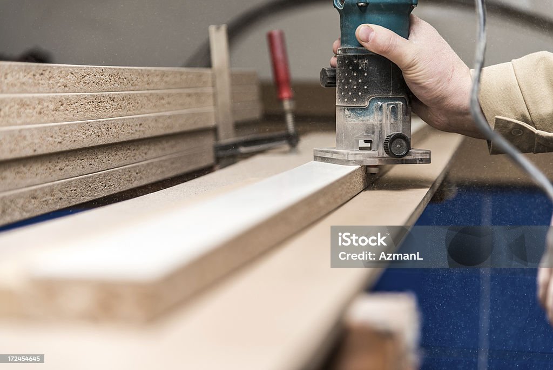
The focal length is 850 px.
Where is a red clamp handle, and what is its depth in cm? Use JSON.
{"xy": [280, 64], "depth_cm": 137.0}
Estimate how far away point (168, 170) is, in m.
1.117
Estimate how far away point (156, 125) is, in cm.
108.9
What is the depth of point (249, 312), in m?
0.619
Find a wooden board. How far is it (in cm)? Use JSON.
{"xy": [185, 245], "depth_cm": 63.2}
